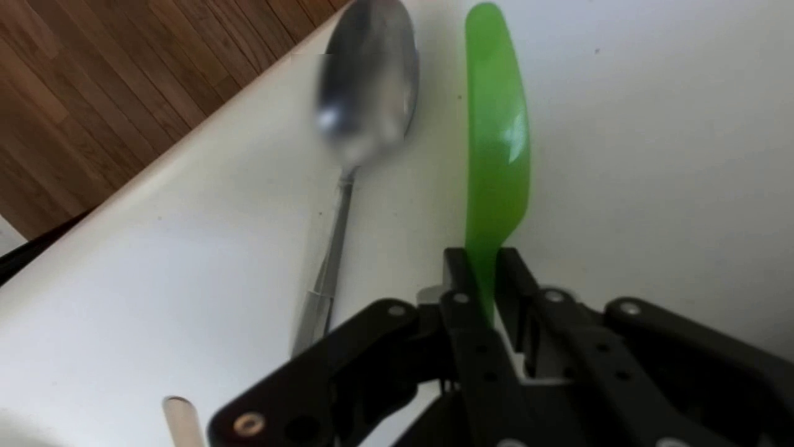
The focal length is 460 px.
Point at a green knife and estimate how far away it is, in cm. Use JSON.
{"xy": [499, 137], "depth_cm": 15.0}
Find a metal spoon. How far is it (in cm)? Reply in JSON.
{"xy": [335, 248], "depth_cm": 19.2}
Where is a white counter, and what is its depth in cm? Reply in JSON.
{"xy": [651, 154], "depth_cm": 16.6}
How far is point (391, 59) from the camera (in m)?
0.140
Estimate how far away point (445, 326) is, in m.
0.114
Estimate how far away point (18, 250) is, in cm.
45.2
